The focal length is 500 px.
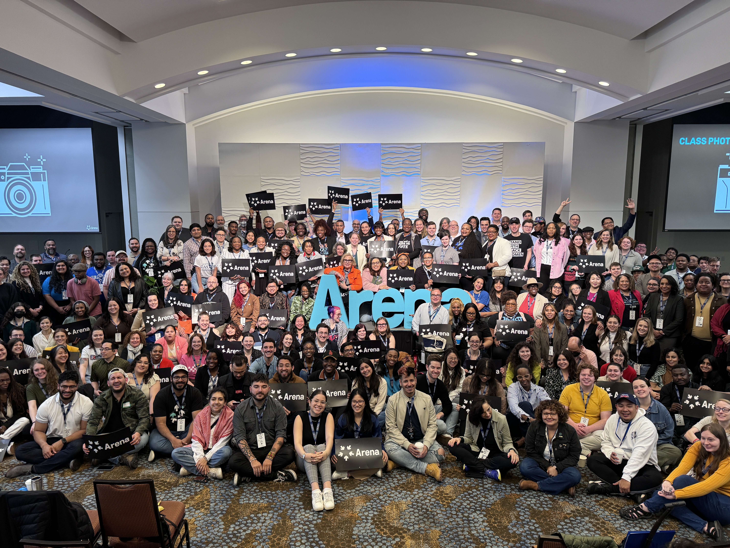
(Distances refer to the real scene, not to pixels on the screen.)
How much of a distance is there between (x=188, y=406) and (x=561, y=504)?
4.06m

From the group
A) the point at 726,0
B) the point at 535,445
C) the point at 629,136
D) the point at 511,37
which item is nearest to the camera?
the point at 535,445

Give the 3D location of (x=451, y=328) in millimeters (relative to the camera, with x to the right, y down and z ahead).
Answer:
(1249, 789, 7223)

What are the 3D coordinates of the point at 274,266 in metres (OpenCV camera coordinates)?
(-1.52, -0.13, 8.41)

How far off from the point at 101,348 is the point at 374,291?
4.01 m

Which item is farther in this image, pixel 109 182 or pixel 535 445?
pixel 109 182

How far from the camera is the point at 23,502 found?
10.6 ft

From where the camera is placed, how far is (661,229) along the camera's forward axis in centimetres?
1314

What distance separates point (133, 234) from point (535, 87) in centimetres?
1017

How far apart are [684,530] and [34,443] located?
6.50 meters

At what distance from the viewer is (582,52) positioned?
8344 millimetres

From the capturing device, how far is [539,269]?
28.3 ft

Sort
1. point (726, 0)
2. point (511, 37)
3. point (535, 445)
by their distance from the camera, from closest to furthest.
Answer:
point (535, 445), point (726, 0), point (511, 37)

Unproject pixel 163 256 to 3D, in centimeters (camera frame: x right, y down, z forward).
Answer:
(-370, -33, 919)

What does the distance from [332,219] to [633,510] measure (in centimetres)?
786

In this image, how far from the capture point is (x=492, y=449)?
5352 mm

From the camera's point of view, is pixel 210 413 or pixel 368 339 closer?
pixel 210 413

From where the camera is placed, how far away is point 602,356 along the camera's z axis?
6.70 metres

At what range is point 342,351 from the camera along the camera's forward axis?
21.5 ft

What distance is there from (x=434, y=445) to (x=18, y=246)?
7943mm

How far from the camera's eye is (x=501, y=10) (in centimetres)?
816

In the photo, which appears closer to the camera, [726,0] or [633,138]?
[726,0]

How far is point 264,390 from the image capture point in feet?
17.5
